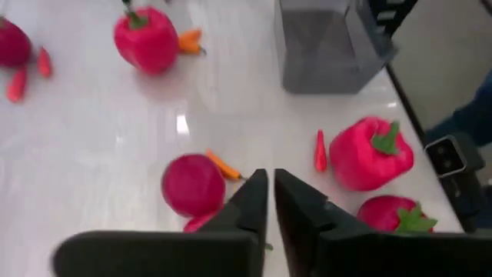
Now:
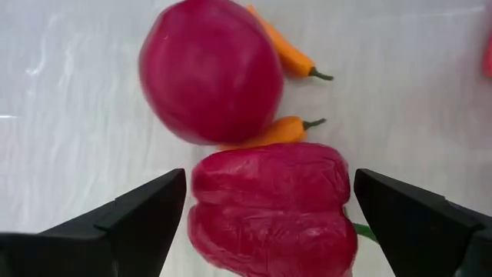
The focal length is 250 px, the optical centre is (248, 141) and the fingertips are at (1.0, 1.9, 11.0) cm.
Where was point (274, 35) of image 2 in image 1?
[219, 162]
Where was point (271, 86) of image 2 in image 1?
[219, 187]
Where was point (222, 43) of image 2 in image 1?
[197, 173]
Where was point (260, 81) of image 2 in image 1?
[214, 186]
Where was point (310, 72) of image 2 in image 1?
[238, 177]
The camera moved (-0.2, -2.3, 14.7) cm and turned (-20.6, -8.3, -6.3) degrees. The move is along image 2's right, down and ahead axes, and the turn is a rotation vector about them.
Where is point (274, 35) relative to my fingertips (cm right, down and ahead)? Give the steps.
Match in image 1: (219, 162)
Lens distortion: small
Without the rotation = (219, 162) rotated by (20.6, 8.3, 6.3) degrees = (258, 69)
Disparity in y = 69 − 35 = 34 px
Pixels from centre = 69 − 141 = -72 px
Depth = (focal length × move down − pixels from centre × move ahead) / disparity = (250 × (-2.3) − (-72) × 14.7) / 34 = (-575 − (-1058.4)) / 34 = 483.4 / 34 = 14.2 cm
Right of the camera = (x − centre x) × depth / focal length = (274 − 248) × 14.2 / 250 = 1.5 cm
Down from the camera = (y − centre y) × depth / focal length = (35 − 141) × 14.2 / 250 = -6.0 cm
From the fingertips = (right, down, depth) − fingertips = (1.5, -6.0, 14.2) − (1.0, 1.9, 11.0) = (0.5, -7.9, 3.2) cm
Between the fingers? no
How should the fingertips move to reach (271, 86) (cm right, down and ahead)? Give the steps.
Match in image 1: (219, 187)
Lens distortion: small, but the shift is too small to rely on once the turn is undone
Depth ≈ 10.2 cm
Right of the camera = (x − centre x) × depth / focal length = (271 − 248) × 10.2 / 250 = 0.9 cm
Down from the camera = (y − centre y) × depth / focal length = (86 − 141) × 10.2 / 250 = -2.2 cm
From the fingertips = (right, down, depth) − fingertips = (0.9, -2.2, 10.2) − (1.0, 1.9, 11.0) = (-0.1, -4.1, -0.8) cm
Between the fingers? no
